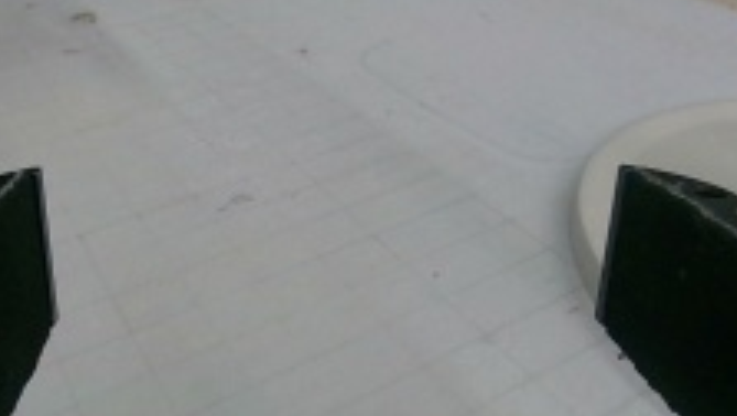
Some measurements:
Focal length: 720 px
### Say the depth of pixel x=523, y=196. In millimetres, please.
293

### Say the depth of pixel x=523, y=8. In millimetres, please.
461

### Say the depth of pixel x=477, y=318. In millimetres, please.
237

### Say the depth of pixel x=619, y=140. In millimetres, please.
306

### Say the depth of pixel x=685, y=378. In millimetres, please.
91

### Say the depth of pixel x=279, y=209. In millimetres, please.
280

